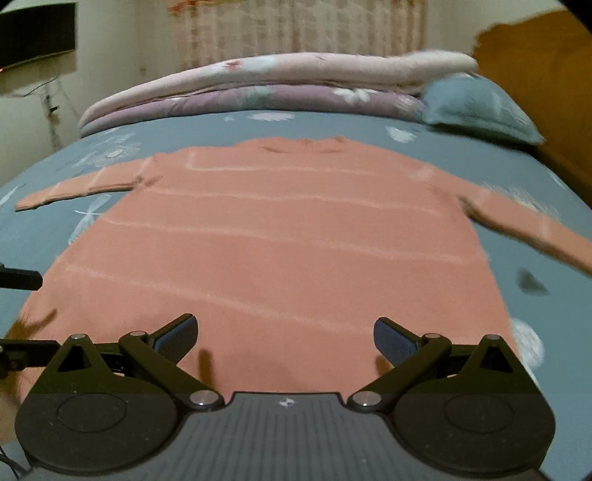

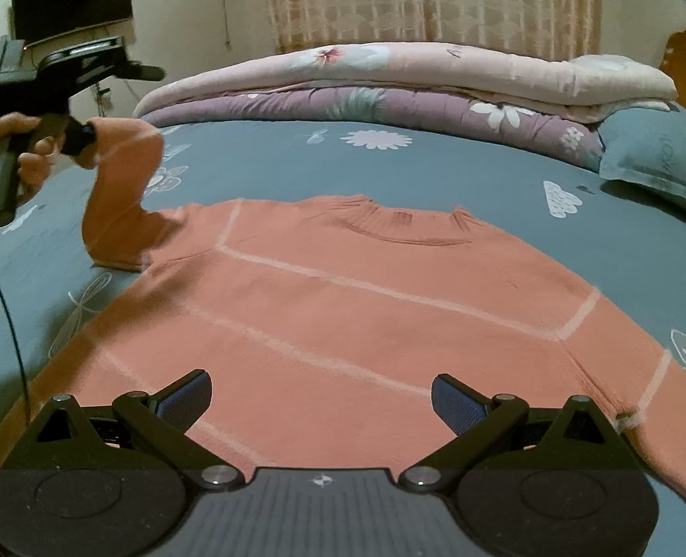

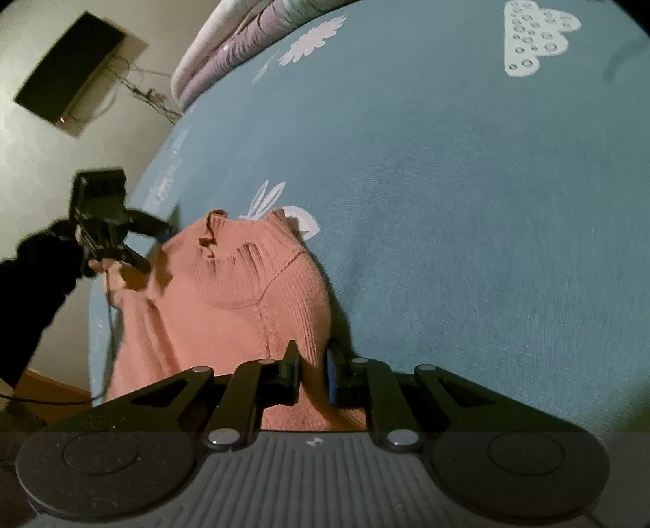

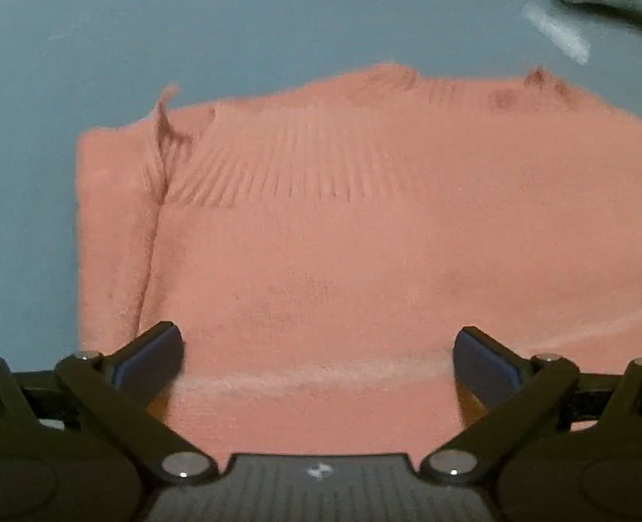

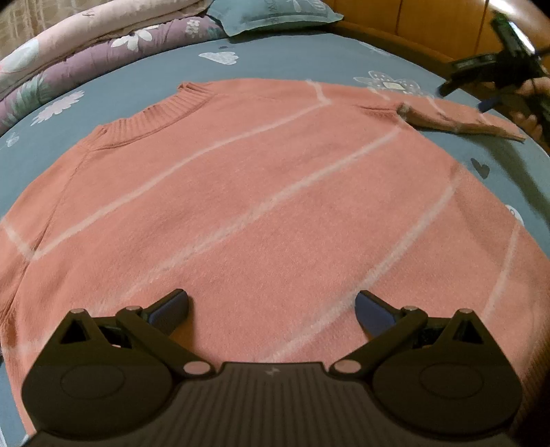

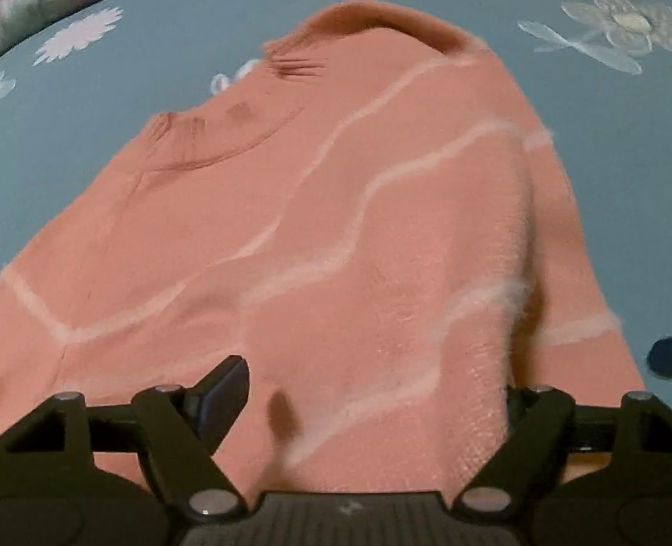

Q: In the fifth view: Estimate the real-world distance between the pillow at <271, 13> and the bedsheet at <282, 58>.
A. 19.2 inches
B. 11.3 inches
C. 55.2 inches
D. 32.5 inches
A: B
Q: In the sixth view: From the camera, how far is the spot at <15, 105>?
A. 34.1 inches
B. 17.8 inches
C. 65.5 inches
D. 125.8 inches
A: B
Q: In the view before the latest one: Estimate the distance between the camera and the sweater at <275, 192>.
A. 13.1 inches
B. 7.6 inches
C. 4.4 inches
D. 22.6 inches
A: B
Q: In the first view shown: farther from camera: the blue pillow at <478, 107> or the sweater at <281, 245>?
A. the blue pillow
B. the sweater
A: A
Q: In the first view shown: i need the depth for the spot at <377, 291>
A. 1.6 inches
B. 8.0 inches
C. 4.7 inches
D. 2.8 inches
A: B
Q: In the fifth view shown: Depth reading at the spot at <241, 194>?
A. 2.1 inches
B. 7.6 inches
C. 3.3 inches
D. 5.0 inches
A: B
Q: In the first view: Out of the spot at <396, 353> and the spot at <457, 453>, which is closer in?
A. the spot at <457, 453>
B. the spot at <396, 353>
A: A
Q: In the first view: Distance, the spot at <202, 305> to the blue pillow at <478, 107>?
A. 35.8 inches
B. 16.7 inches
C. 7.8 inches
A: A
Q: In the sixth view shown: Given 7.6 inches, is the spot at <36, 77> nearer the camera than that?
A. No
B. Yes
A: A
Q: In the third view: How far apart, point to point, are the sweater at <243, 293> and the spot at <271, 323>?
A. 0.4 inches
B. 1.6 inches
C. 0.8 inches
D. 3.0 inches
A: B
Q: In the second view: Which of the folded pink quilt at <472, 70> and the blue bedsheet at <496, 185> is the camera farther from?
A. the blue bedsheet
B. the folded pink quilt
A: B
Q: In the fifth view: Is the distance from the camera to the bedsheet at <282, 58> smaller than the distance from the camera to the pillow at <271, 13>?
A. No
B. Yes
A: B
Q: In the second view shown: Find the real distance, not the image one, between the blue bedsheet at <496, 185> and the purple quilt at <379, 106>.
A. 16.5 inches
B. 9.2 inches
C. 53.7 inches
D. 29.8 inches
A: A
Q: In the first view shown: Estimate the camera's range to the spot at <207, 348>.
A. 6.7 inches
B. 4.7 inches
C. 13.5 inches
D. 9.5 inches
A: A
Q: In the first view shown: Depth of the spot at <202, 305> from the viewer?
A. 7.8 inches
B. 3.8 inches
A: A
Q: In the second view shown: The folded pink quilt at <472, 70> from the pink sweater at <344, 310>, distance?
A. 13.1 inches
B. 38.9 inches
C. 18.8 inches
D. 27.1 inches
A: D
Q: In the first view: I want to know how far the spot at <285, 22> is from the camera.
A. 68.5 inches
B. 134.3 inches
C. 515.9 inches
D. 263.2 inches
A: A
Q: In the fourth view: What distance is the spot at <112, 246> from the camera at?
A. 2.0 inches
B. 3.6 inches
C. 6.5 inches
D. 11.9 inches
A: C
